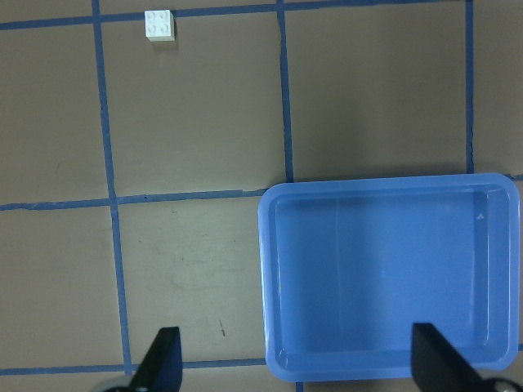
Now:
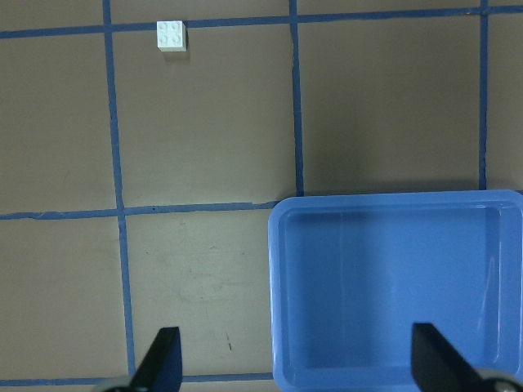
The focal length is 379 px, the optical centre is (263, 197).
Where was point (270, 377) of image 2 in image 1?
[263, 362]
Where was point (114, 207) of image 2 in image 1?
[106, 196]
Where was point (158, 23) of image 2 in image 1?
[146, 12]
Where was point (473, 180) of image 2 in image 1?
[461, 165]
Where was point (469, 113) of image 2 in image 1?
[456, 98]
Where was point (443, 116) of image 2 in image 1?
[430, 101]
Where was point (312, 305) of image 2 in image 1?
[303, 290]
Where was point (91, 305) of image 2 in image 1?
[85, 294]
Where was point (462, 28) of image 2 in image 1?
[448, 13]
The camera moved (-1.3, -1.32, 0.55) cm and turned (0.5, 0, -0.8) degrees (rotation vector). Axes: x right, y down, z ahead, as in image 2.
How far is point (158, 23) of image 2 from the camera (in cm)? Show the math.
In image 1: (146, 12)
Lens distortion: small
With the camera's turn undone = (146, 12) rotated by (-0.5, 0, 0.8) degrees = (149, 14)
Disparity in x = 149 − 158 = -9 px, too small to triangulate
Depth ≈ 47.2 cm
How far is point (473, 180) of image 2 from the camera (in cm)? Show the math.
In image 1: (461, 165)
Lens distortion: small
With the camera's turn undone = (461, 165) rotated by (-0.5, 0, 0.8) degrees = (461, 171)
Disparity in x = 461 − 473 = -12 px
Pixels from centre = 461 − 263 = 198 px
Depth = (focal length × move right − pixels from centre × move ahead) ÷ disparity = (379 × (-1.3) − 198 × 0.55) ÷ (-12) = (-492.7 − 108.9) ÷ (-12) = -601.6 ÷ (-12) = 50.1 cm
